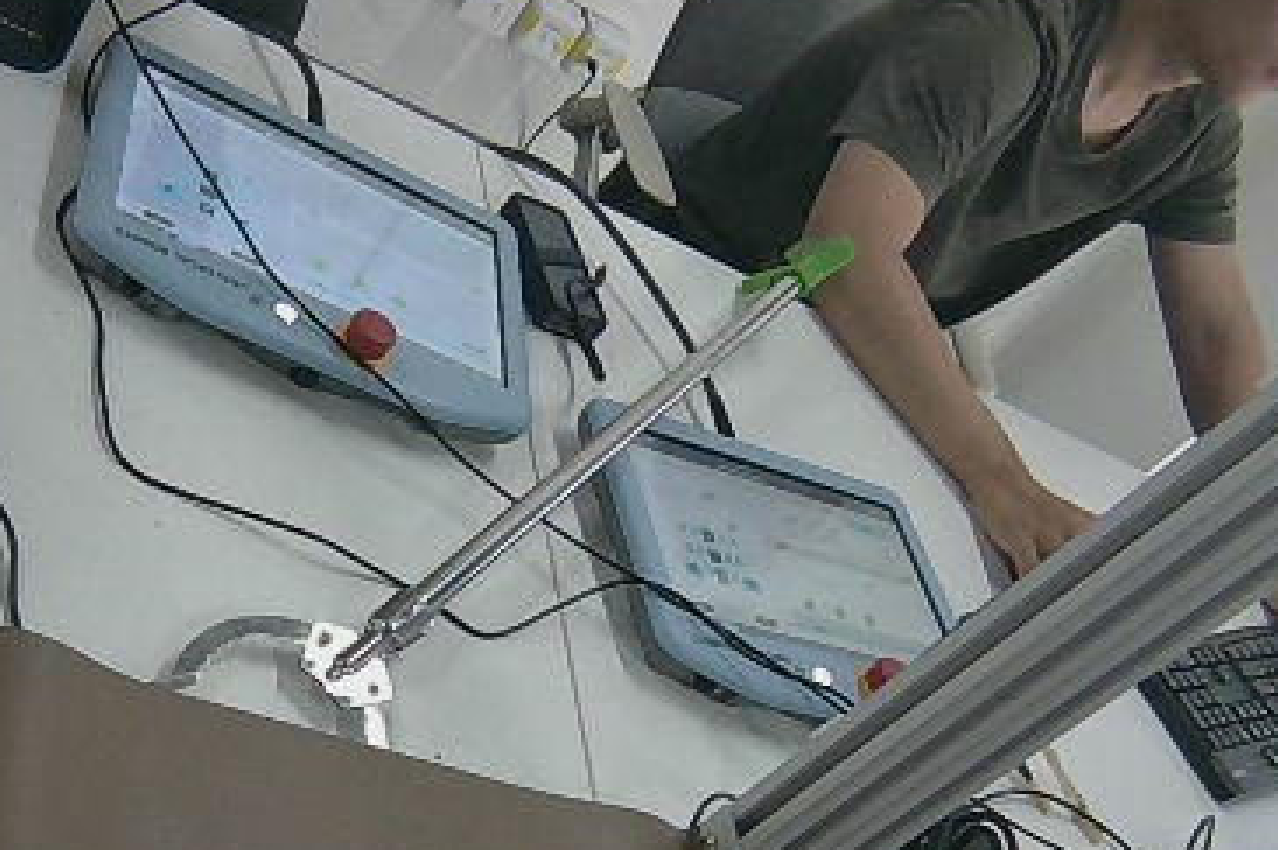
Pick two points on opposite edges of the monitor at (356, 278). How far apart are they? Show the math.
Actual size ≈ 29.5 cm
Edge pixels: (85, 145), (524, 361)
Size in the image = √((524 - 85)² + (361 - 145)²) = 489 px
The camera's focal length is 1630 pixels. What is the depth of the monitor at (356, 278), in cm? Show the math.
Distance from the camera = focal length · actual size / size in the image = 1630 · 29.5 / 489 = 98.3 cm
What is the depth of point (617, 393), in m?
1.14
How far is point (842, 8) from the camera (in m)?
1.77
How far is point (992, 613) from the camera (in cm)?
62.1
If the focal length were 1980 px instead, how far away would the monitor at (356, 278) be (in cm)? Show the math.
Distance from the camera = focal length · actual size / size in the image = 1980 · 29.5 / 489 = 119.4 cm
